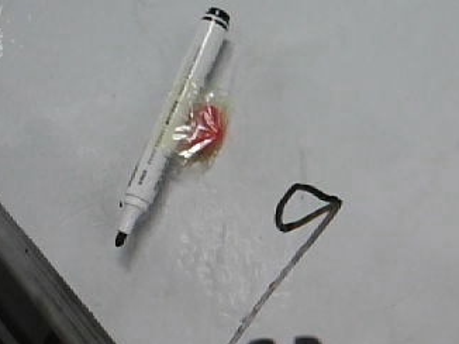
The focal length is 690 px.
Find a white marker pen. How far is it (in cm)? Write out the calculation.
Location: (145, 179)
Edges: (117, 246), (221, 10)
Size in pixels = sqrt((221 - 117)^2 + (246 - 10)^2) = 258 px
Real size: about 14.1 cm
Depth = focal length * real size / size in pixels = 690 * 14.1 / 258 = 37.7 cm
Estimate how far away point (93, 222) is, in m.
0.382
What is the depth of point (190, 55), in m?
0.383
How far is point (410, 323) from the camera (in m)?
0.294
